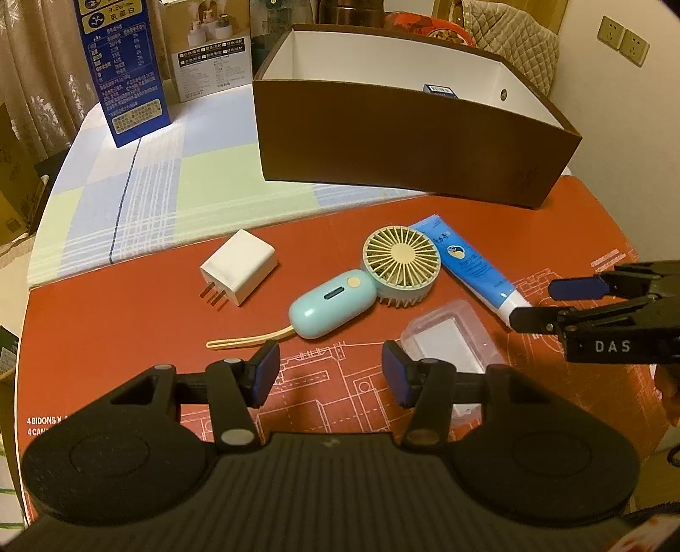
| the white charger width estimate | 6 cm |
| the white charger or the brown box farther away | The brown box |
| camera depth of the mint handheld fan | 23 cm |
